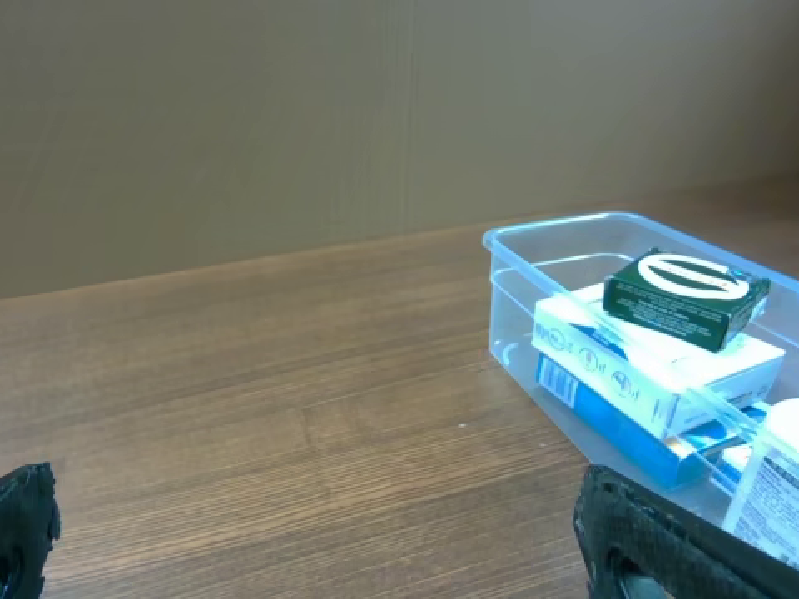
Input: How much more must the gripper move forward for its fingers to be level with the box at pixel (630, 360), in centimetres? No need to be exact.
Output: 18 centimetres.
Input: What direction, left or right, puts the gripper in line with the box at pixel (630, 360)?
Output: Right.
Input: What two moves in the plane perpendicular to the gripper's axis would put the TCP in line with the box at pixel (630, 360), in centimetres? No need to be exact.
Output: Right 17 centimetres, down 9 centimetres.
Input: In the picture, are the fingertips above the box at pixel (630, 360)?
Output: No.
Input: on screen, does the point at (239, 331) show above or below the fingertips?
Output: Above.
